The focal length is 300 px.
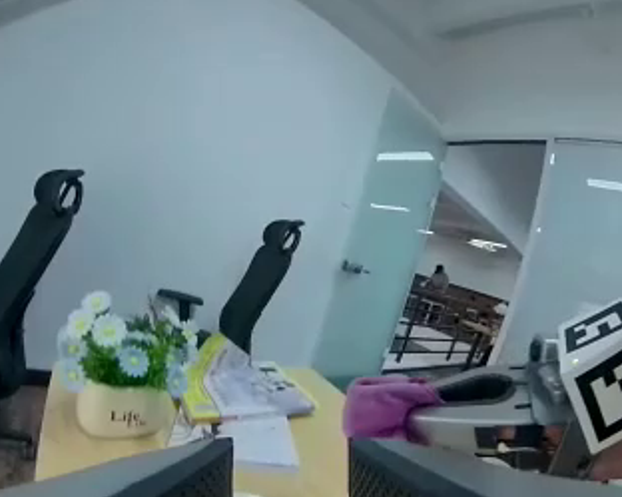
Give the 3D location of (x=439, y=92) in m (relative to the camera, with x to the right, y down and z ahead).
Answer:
(1.246, -1.534, 2.757)

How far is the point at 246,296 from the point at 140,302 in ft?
1.934

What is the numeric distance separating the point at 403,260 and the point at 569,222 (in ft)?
4.308

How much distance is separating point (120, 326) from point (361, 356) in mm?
2397

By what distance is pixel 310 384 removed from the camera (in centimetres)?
68.0

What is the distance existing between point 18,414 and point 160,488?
1682 mm

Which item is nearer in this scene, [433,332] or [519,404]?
[519,404]

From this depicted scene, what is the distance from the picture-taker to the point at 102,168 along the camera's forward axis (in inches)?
48.98

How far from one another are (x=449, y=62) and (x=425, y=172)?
1.316m

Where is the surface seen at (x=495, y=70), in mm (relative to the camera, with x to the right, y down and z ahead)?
(1679, -1663, 2426)

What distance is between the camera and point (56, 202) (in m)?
0.796

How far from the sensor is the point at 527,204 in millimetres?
2579

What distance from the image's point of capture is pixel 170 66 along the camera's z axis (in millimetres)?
1354

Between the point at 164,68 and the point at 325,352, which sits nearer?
the point at 164,68

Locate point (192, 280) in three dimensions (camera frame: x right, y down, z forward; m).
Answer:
(-0.646, 0.164, 1.569)

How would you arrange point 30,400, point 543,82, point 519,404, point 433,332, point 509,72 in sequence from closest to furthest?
point 519,404 < point 30,400 < point 543,82 < point 509,72 < point 433,332

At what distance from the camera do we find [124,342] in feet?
1.022

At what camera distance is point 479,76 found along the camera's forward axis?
100.03 inches

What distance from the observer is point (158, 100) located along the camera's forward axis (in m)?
1.348

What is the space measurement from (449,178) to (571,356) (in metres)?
2.998

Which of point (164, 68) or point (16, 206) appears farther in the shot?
point (164, 68)

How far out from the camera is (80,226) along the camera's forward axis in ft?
3.974

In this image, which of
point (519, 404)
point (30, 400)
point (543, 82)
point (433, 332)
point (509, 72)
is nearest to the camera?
point (519, 404)
